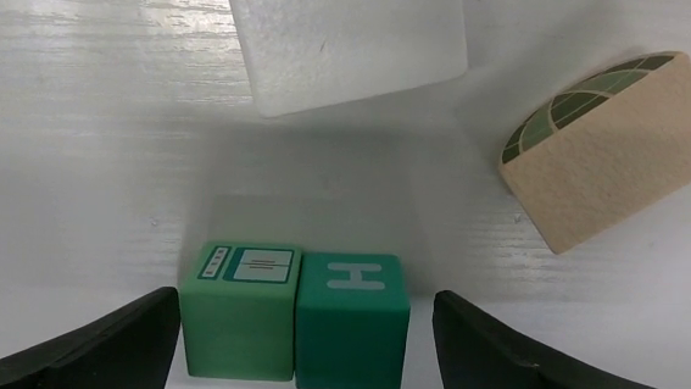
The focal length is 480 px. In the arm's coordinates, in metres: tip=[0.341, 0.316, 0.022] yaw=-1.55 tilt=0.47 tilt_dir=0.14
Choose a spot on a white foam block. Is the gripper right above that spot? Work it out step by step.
White foam block: at (338, 27)
Going straight down, the gripper lands at: (304, 301)
Gap right in the picture ≈ 0.011 m
Gap up in the picture ≈ 0.078 m
Picture right, in the arm's axes = (cos(yaw), sin(yaw)) = (cos(-1.55), sin(-1.55)) = (0.021, -1.000)
Picture up, in the arm's axes = (-sin(yaw), cos(yaw)) = (1.000, 0.021)
Move = gap right × picture right + gap up × picture up = 0.011 × (0.021, -1.000) + 0.078 × (1.000, 0.021) = (0.078, -0.009) m
New position = tip + move = (0.341, 0.316) + (0.078, -0.009) = (0.419, 0.307) m
Distance to move = √(0.078² + (-0.009)²) = 0.079 m
Lined up (within 0.02 m)? 0.079 ≥ 0.02, so no
